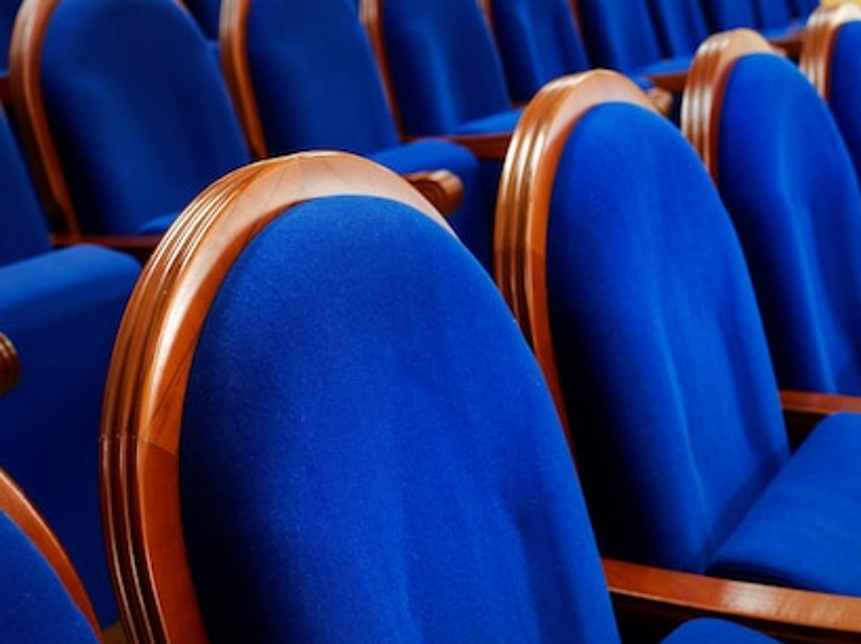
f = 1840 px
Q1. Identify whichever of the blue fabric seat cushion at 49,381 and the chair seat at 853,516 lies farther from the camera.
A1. the blue fabric seat cushion

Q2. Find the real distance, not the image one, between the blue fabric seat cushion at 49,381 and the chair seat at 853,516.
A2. 41.3 in

